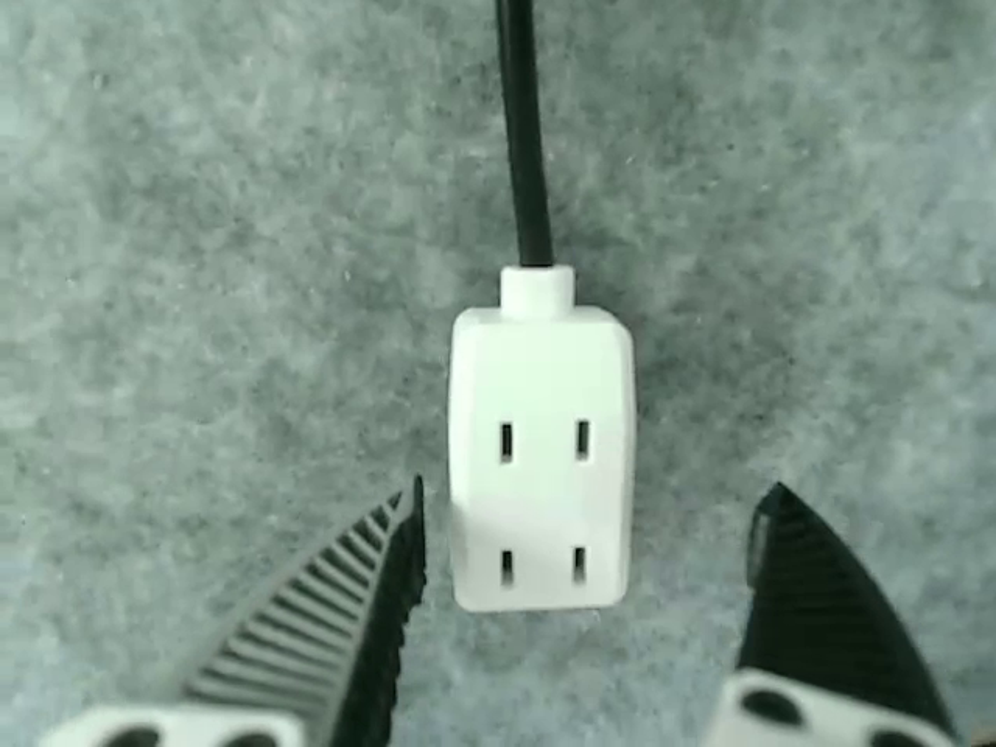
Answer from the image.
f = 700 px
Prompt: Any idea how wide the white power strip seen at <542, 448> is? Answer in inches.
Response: The width across the white power strip seen at <542, 448> works out to 1.2 inches.

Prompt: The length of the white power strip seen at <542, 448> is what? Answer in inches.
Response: The physical length of the white power strip seen at <542, 448> comes to roughly 2.3 inches.

